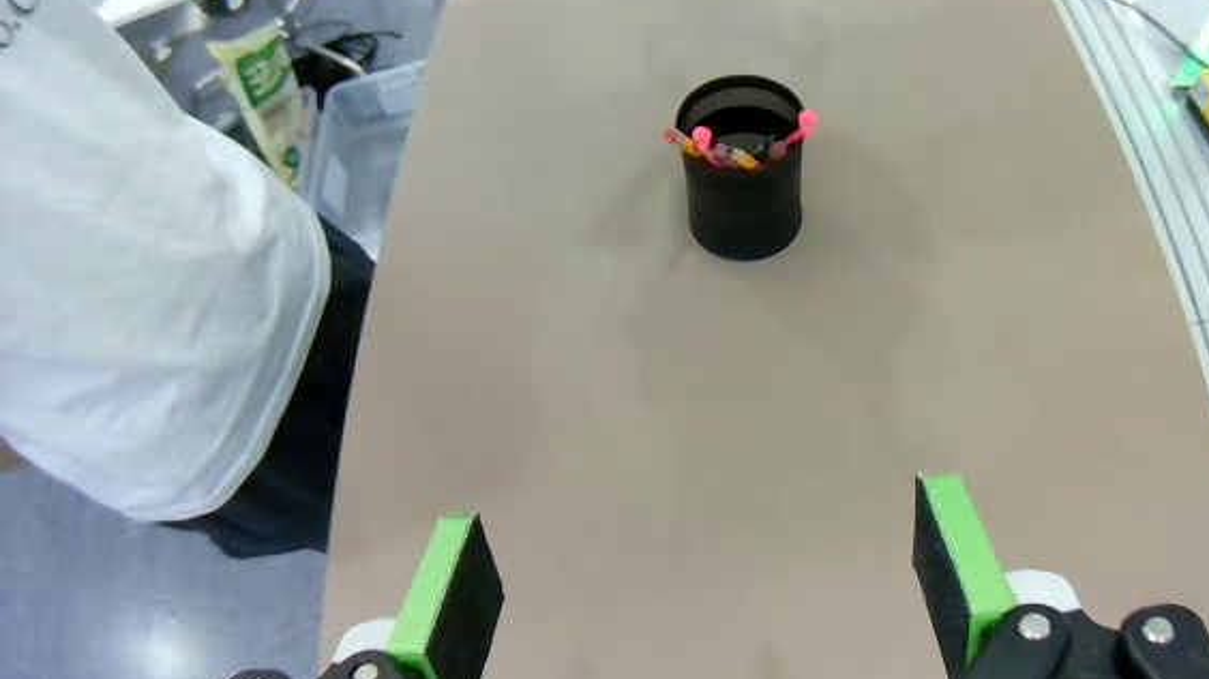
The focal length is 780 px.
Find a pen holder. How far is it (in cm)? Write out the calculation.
Location: (744, 210)
Edge pixels: (736, 78), (746, 260)
Span in pixels = sqrt((746 - 736)^2 + (260 - 78)^2) = 182 px
Actual span: about 12.3 cm
Distance from the camera = focal length * actual span / span in pixels = 780 * 12.3 / 182 = 52.7 cm
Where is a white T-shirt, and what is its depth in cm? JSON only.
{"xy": [163, 268], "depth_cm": 49.6}
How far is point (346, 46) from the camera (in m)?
2.160
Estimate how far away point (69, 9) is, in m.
0.390
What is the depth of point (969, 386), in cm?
47.9
